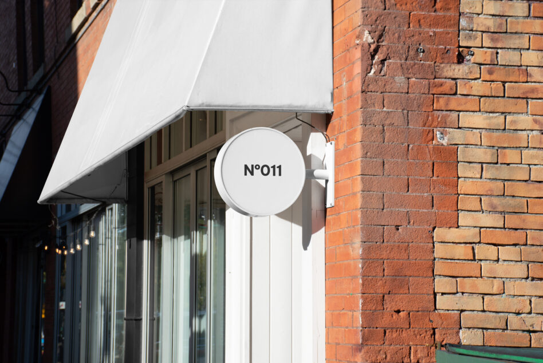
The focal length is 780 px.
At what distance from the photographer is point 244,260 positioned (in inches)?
209

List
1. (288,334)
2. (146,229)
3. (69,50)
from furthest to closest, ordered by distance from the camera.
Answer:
(69,50)
(146,229)
(288,334)

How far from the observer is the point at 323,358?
4.60m

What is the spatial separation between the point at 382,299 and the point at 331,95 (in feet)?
3.98

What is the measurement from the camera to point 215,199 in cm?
661

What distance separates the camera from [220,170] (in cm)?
425

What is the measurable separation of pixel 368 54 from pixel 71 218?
7416 mm

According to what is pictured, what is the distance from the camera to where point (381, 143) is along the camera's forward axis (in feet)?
14.2

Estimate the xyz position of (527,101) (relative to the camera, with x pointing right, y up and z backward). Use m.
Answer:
(1.48, 0.46, -4.54)

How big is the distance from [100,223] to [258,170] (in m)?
6.05

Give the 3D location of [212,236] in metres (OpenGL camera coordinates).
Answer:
(-0.50, -0.47, -6.64)

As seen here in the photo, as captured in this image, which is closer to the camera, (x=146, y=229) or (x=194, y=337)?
(x=194, y=337)

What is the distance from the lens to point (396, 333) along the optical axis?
420cm

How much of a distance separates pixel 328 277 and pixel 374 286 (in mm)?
434

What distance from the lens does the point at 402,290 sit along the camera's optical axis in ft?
13.9

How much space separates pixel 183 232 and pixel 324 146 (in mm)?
3081

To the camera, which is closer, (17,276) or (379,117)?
(379,117)

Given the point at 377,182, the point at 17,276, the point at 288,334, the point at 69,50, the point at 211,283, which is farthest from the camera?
the point at 17,276

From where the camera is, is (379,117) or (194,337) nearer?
(379,117)

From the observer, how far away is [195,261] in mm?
7031

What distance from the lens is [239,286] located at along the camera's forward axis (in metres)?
5.30

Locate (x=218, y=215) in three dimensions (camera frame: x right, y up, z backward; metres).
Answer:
(-0.44, -0.28, -6.53)

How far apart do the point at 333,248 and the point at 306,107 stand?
827 mm
